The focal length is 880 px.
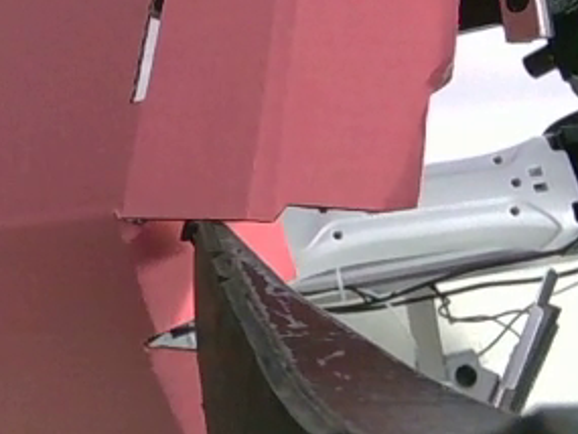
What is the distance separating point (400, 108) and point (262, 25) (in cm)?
3.2

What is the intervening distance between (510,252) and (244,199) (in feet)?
1.604

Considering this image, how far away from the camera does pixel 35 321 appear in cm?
16.5

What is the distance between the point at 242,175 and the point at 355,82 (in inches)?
1.32

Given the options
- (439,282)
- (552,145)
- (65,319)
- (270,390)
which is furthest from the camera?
(439,282)

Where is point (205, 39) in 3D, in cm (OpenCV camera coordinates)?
(-1.6, -3.3, 16.1)

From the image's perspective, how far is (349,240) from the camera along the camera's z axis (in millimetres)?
561

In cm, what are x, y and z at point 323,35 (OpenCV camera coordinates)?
(0.6, -3.4, 16.4)

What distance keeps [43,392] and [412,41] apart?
0.331ft

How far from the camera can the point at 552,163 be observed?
587 mm

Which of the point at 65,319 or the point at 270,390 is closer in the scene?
the point at 270,390

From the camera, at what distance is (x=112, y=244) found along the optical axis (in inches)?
5.93

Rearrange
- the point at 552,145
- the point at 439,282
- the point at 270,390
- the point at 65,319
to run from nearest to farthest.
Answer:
the point at 270,390, the point at 65,319, the point at 552,145, the point at 439,282

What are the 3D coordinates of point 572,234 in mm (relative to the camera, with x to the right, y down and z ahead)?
(170, 8, 585)

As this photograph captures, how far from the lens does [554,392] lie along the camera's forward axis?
1.058m

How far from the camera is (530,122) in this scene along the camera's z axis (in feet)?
2.885

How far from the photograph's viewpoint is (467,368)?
104.3cm

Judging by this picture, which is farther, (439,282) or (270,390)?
(439,282)

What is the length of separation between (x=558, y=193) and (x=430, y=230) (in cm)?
8.1

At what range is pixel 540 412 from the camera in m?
0.037

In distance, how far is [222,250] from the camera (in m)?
0.123

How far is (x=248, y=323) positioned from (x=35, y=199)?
7.6 centimetres
